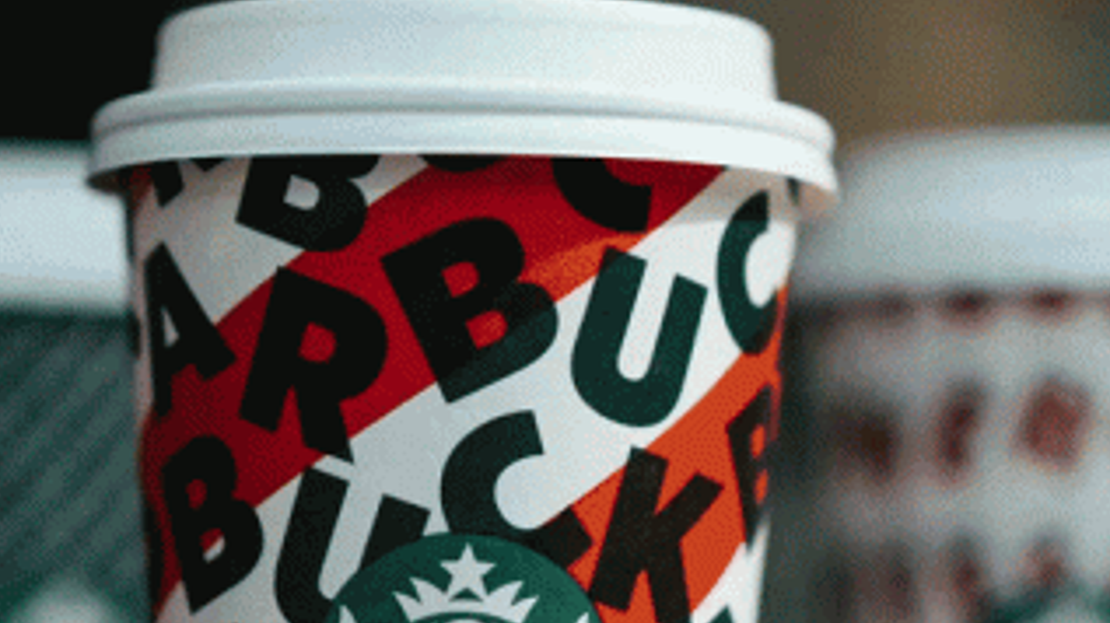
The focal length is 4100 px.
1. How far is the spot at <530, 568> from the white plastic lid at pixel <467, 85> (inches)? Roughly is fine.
About 2 in.
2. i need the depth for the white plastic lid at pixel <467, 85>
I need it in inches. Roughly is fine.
About 20 in.
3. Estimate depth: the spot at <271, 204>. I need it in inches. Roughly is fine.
About 20 in.
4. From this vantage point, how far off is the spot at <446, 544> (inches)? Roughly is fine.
About 20 in.
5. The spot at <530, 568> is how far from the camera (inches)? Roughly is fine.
About 20 in.
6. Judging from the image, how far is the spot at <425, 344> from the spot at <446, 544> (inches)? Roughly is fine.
About 1 in.
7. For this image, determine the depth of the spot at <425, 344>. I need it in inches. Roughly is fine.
About 20 in.
